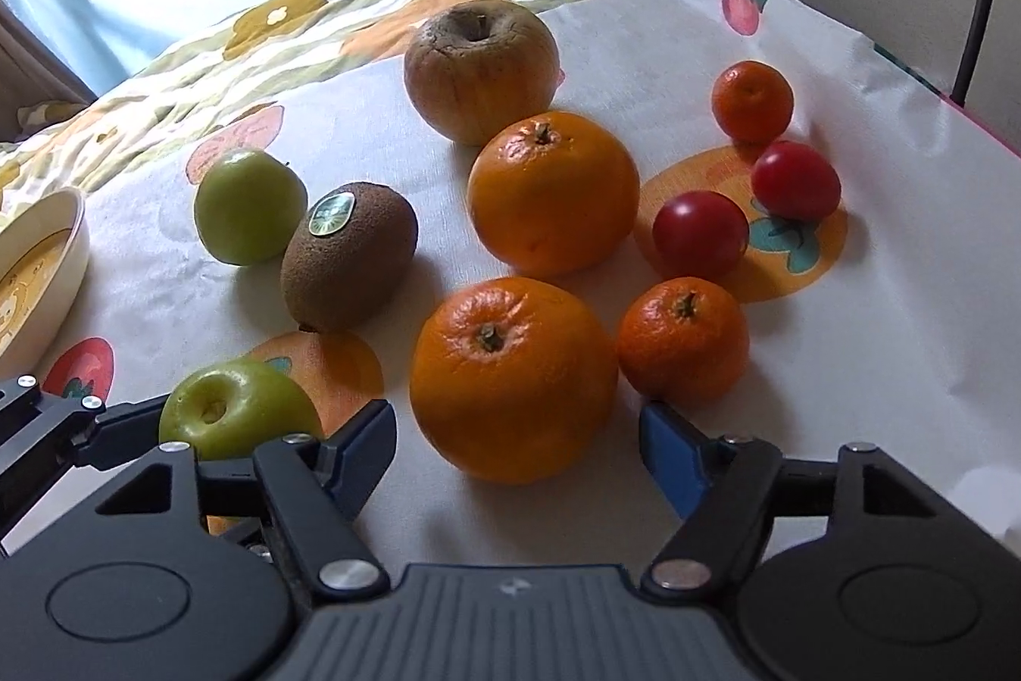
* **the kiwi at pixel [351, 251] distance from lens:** 20 centimetres
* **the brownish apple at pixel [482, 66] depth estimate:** 23 centimetres
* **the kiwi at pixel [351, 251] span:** 6 centimetres
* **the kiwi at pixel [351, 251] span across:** 4 centimetres
